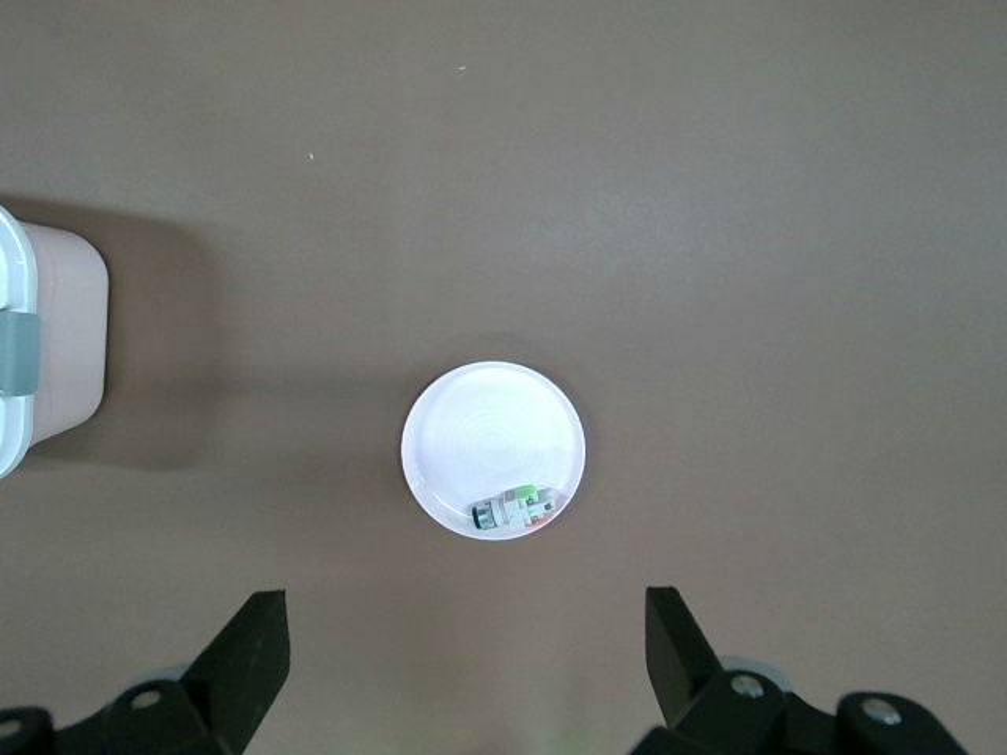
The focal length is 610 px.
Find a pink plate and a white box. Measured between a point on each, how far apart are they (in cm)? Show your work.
Pink plate: pixel (490, 419), depth ≈ 62.0 cm
White box: pixel (47, 338), depth ≈ 50.4 cm
Offset across the image ≈ 37.4 cm
Depth offset = 62.0 - 50.4 = 11.6 cm
Straight-line distance = √(offset across the image² + depth offset²) = √(37.4² + 11.6²) = 39.2 cm
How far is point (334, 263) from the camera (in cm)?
60.5
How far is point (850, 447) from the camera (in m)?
0.628
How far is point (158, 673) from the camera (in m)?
0.670
